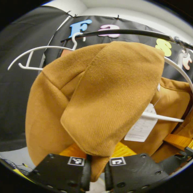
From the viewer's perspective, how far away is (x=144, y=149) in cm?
12.0

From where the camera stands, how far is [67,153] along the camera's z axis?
0.240ft

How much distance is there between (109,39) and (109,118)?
81.4cm

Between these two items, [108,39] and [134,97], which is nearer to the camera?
[134,97]

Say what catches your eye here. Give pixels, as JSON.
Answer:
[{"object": "coat", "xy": [99, 101]}, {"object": "white paper tag", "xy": [142, 126]}, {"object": "white hanger", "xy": [185, 75]}, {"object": "dark rail", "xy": [142, 33]}]

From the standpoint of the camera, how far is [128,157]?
5.7 centimetres

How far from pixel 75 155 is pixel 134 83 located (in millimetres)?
99

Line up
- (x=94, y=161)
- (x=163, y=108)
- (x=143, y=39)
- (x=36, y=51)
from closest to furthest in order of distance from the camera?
(x=94, y=161) → (x=163, y=108) → (x=143, y=39) → (x=36, y=51)

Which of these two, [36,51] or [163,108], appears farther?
[36,51]

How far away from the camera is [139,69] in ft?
0.204

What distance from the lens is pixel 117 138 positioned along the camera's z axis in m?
0.061

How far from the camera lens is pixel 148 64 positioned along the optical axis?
6.0 cm

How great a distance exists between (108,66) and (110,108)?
3.8 cm

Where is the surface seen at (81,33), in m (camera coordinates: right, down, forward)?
(-0.053, -0.236, 0.212)

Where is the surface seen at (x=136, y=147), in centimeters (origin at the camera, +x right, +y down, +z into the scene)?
(7.4, 10.8, 12.3)

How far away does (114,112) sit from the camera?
0.203 feet

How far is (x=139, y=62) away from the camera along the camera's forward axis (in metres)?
0.062

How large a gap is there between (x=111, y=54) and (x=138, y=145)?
0.552 feet
